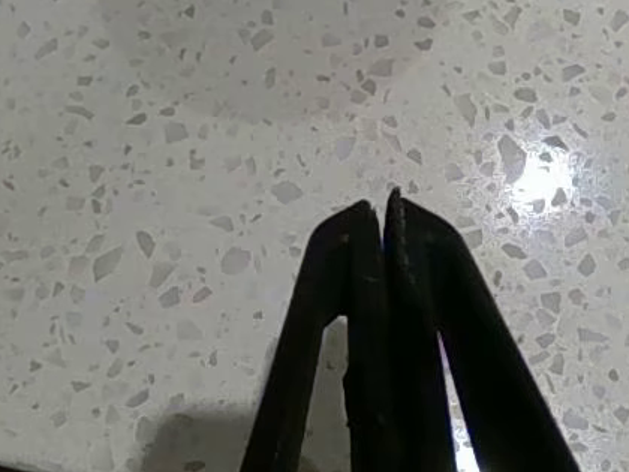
Camera-to-spot at pixel (x=193, y=391) range?
Its depth is about 194 millimetres.
please estimate depth for the spot at pixel (x=48, y=373)
It's roughly 196 millimetres from the lens.
Now find how far the spot at pixel (x=589, y=433) is from the spot at pixel (x=622, y=442).
Around 6 millimetres, point to point.
Give the depth of the spot at pixel (x=307, y=152) relative to the camera.
Maybe 208 millimetres.
